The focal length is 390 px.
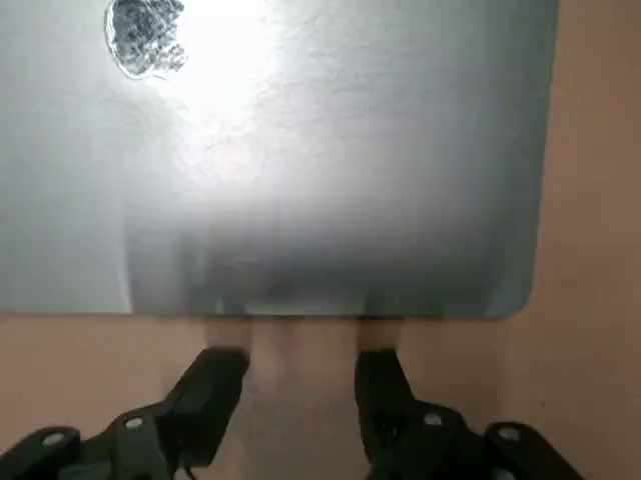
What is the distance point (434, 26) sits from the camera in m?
0.143

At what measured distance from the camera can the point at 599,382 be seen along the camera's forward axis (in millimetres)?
170

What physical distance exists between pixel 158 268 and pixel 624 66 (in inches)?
7.82

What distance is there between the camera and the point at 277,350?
16.2cm

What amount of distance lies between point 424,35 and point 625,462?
0.681 ft

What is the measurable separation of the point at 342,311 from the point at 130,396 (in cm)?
9.6

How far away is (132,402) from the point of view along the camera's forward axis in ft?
0.532

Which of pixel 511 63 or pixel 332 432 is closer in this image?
pixel 511 63

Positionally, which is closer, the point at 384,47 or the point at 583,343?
the point at 384,47

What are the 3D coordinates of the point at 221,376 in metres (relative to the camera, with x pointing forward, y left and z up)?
(0.127, 0.033, -0.043)

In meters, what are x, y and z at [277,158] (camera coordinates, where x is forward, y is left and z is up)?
(0.149, 0.017, 0.033)

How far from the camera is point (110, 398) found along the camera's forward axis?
6.36 inches

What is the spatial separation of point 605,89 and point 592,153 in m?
0.025

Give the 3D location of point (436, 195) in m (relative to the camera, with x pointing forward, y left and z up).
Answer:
(0.153, -0.044, 0.019)

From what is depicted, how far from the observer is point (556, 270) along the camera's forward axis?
0.161m

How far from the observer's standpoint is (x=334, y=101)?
146 millimetres

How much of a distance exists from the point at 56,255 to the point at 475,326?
17.2 centimetres

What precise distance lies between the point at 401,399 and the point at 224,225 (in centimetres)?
9.0

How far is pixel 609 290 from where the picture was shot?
0.163 m

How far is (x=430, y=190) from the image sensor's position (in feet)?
0.500

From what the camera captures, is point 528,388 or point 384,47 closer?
point 384,47
